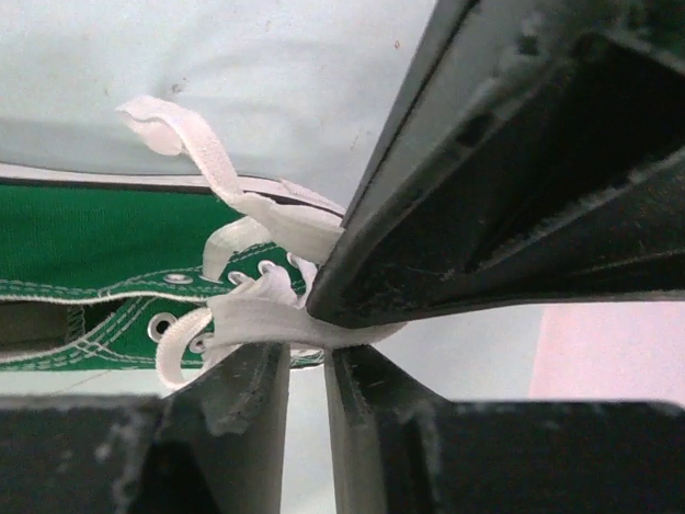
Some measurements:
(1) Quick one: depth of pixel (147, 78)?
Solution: 7.3 inches
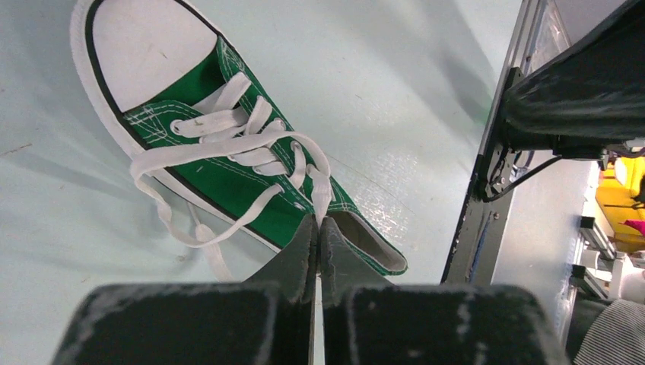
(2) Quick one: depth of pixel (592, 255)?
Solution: 32.4 inches
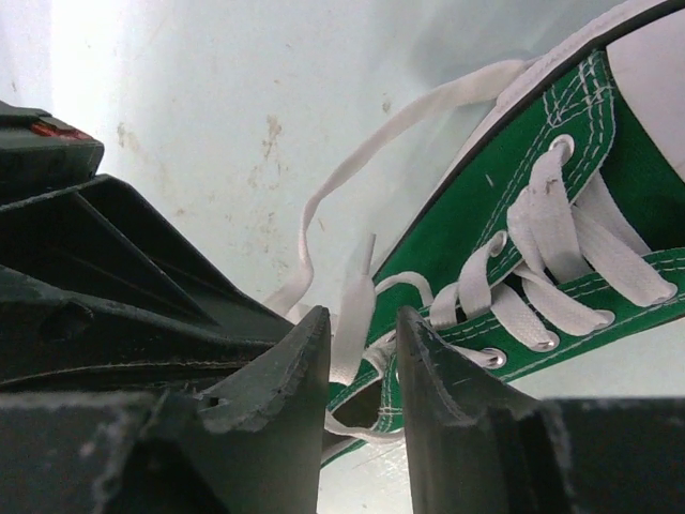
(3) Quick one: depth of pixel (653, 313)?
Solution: 5.1 inches
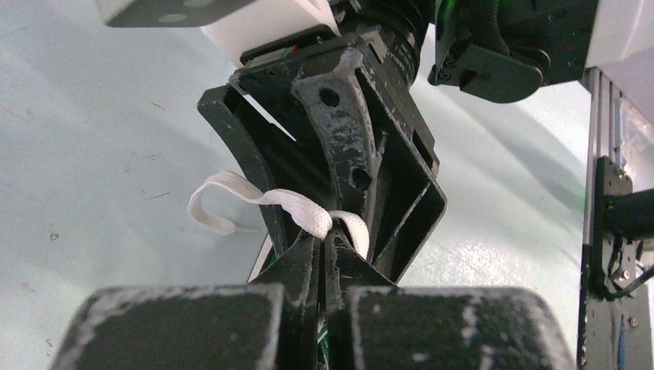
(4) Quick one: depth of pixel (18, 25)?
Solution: 8.4 inches
